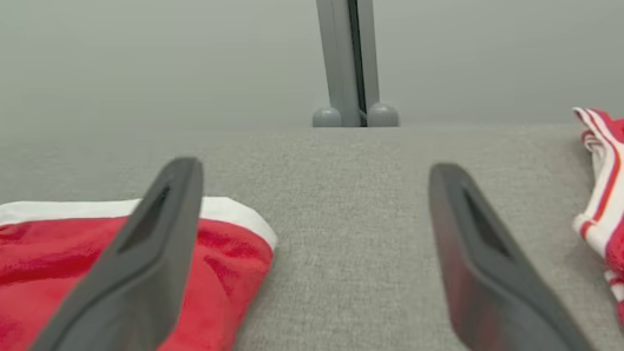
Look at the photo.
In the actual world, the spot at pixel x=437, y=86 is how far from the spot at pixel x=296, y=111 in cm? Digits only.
18.1
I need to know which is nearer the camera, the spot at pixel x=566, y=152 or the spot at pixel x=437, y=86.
spot at pixel x=566, y=152
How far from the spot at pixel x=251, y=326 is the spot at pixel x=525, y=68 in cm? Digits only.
51.8
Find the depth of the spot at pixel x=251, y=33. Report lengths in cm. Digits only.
69.8
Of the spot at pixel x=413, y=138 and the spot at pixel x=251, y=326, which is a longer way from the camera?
spot at pixel x=413, y=138
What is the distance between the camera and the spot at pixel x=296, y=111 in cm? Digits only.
74.5
